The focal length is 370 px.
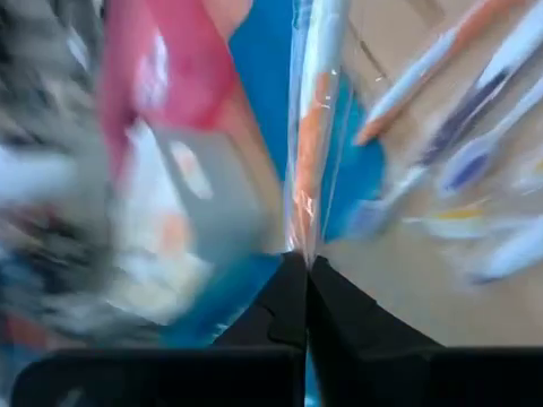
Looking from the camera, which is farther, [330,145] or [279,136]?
[279,136]

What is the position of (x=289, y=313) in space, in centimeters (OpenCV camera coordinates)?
(0.3, 2.1, 7.0)

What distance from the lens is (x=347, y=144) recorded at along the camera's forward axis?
0.245m

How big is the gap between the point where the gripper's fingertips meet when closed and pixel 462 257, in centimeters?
12.4

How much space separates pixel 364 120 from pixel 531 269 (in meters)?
0.121

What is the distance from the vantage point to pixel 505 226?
0.169 meters

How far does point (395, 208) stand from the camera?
0.725ft

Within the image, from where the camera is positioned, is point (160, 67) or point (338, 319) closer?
point (338, 319)

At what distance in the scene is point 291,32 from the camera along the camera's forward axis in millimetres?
273

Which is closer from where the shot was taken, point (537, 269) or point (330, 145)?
point (537, 269)

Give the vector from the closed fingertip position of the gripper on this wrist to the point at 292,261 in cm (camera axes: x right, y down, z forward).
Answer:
(-0.4, -0.4, -0.8)

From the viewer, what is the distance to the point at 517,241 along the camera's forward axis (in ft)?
0.530

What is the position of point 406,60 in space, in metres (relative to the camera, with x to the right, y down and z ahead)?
(0.076, -0.080, 0.206)

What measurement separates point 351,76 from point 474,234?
0.406 ft

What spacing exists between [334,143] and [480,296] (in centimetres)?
12.9

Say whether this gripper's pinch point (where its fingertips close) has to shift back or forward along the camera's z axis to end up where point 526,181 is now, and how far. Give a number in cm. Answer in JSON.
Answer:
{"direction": "forward", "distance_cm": 5.0}

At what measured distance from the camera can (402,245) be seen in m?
0.223

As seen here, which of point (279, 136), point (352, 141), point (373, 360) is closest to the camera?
point (373, 360)

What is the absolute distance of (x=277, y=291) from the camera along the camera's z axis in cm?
8.1

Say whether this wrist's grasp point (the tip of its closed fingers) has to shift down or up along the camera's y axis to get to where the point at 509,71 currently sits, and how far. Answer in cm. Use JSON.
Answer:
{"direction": "up", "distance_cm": 7.8}

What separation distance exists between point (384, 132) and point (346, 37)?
6.8 centimetres

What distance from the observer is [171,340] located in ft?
1.264

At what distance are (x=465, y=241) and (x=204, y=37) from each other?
285 mm

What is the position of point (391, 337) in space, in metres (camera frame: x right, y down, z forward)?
(0.020, 0.022, 0.061)

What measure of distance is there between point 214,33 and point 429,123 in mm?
246

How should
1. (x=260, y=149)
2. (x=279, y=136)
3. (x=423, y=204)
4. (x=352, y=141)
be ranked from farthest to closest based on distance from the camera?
(x=260, y=149) → (x=279, y=136) → (x=352, y=141) → (x=423, y=204)

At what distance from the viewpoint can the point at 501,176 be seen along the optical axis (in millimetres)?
168
